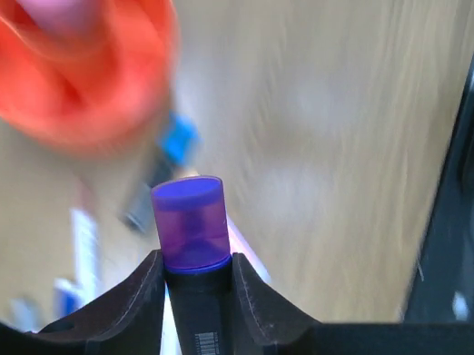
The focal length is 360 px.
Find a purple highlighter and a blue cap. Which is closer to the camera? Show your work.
Purple highlighter: at (189, 205), depth: about 12.5 cm
Blue cap: at (177, 142), depth: about 31.6 cm
Comparison: 12.5 < 31.6
Closer to the camera: purple highlighter
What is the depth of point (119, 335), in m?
0.069
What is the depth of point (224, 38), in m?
0.340
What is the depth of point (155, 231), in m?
0.328
